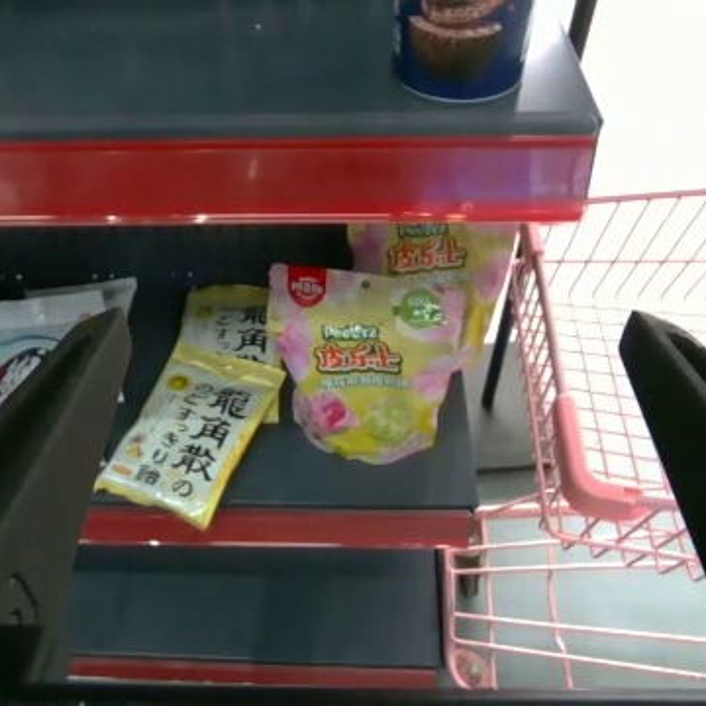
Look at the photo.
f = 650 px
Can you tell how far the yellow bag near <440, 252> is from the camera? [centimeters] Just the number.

65

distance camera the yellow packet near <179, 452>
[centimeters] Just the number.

65

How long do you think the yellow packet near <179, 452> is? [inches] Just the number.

7

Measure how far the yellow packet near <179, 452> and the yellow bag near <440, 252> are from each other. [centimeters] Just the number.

33

